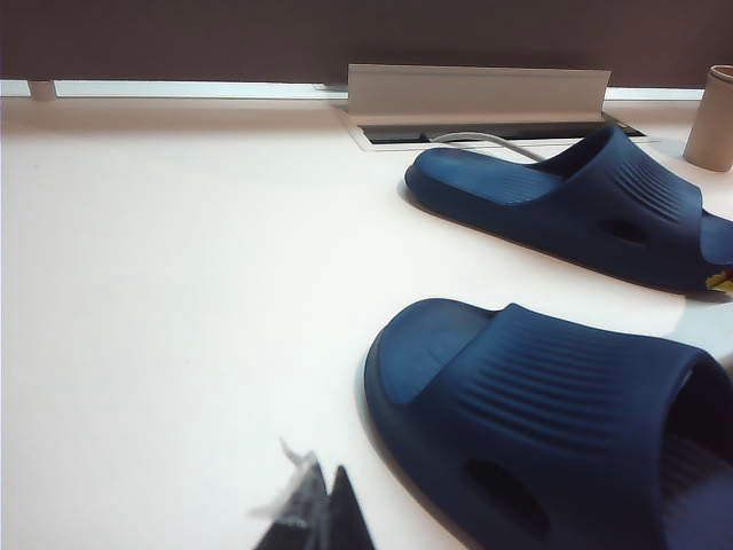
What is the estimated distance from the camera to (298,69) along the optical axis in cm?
60.4

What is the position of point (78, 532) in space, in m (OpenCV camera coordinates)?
(-0.115, 0.099, 0.200)

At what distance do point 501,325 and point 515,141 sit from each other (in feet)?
1.36

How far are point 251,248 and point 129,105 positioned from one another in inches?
12.13

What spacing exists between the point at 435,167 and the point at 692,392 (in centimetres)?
27.5

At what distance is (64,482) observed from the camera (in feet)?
0.71

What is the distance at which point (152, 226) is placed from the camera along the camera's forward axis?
1.244 ft

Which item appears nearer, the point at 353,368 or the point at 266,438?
the point at 266,438

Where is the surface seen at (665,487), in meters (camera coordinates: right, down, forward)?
(0.122, 0.089, 0.221)

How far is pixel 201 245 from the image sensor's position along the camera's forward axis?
365mm

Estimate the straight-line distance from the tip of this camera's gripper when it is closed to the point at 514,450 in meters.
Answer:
0.12

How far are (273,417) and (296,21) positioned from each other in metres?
0.47

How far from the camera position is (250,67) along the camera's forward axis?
1.927ft

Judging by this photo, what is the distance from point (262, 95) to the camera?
2.090 ft

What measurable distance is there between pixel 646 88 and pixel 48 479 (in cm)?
88.1

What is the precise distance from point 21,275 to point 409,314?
0.782ft

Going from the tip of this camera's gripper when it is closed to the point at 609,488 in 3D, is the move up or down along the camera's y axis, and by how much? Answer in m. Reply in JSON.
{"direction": "down", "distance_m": 0.032}

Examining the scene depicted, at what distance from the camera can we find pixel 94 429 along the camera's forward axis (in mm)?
239

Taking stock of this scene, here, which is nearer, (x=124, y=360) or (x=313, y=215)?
(x=124, y=360)

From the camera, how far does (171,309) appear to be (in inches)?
12.14

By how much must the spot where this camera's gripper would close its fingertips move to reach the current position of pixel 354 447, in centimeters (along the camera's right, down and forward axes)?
(-0.1, 4.3, 15.1)

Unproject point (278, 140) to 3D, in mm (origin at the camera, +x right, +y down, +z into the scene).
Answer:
(-100, -139, 532)

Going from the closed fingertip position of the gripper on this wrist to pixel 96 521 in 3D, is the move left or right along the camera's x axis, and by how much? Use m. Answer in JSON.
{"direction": "left", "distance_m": 0.100}

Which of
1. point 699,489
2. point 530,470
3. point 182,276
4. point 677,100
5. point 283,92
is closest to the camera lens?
point 530,470

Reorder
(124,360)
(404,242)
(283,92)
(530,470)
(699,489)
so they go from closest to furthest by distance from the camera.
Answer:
(530,470)
(699,489)
(124,360)
(404,242)
(283,92)

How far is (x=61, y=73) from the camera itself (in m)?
0.54
